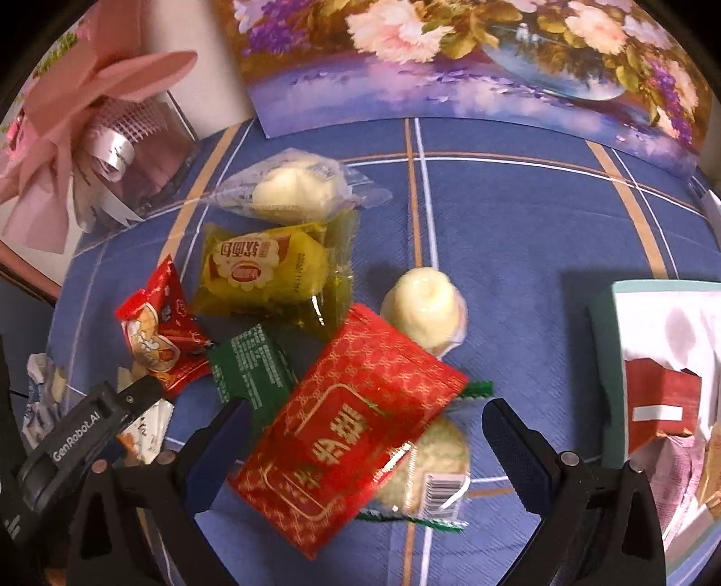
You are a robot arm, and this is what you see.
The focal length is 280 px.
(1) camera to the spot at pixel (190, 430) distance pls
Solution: About 150 mm
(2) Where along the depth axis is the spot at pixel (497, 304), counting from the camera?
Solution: About 144 mm
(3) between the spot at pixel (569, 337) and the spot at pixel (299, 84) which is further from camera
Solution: The spot at pixel (299, 84)
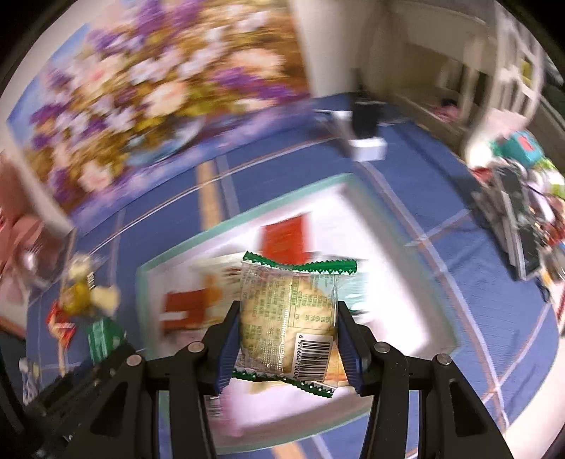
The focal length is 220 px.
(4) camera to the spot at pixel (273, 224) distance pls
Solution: About 249 mm
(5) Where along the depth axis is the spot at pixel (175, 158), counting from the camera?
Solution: About 328 mm
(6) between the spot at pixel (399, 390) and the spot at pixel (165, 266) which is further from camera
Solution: The spot at pixel (165, 266)
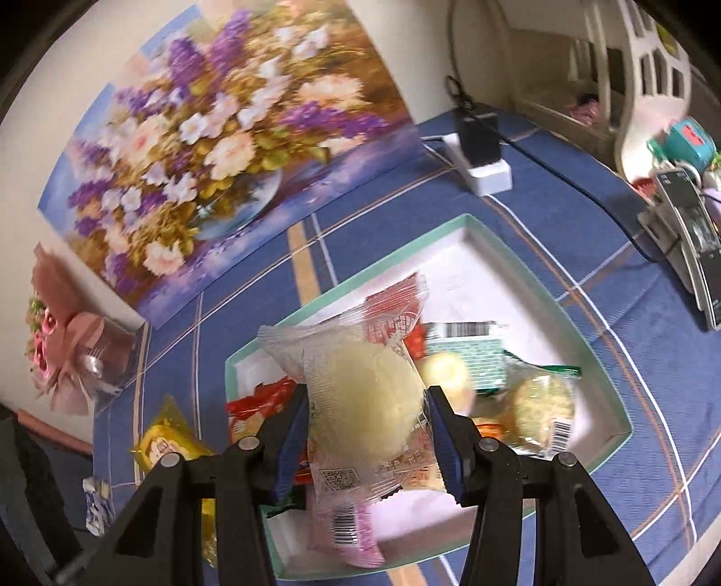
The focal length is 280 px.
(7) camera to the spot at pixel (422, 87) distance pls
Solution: About 352 mm
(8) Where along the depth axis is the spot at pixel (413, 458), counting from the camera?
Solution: About 111 mm
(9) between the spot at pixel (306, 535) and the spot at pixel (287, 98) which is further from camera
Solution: The spot at pixel (287, 98)
